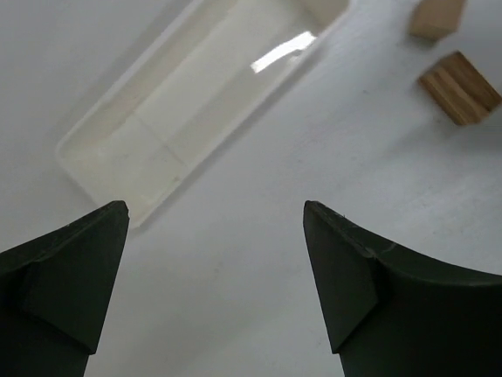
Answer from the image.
<question>The small tan block seen at [437, 13] doesn't move. Which direction in the frame, up or down, does the striped block seen at [461, 88] have to travel to reach it?</question>
<answer>Up.</answer>
<question>Quick check: is the end effector to the left of the striped block seen at [461, 88]? Reply YES or NO.</question>
<answer>YES.</answer>
<question>In image coordinates, is the end effector's position left of the small tan block seen at [437, 13]? Reply YES or NO.</question>
<answer>YES.</answer>
